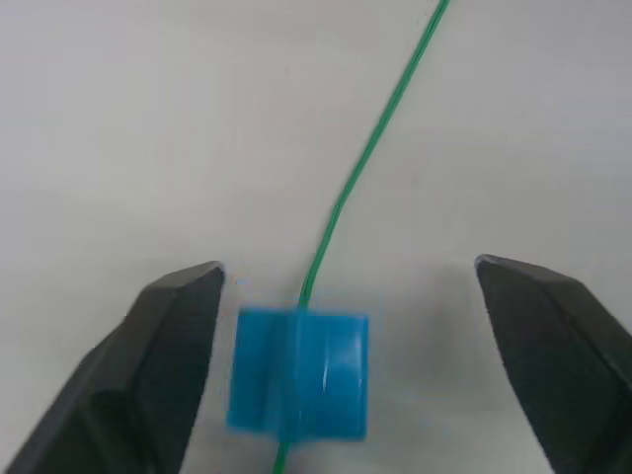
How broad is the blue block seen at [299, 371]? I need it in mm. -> about 32 mm
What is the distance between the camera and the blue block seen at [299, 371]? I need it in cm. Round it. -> about 9 cm
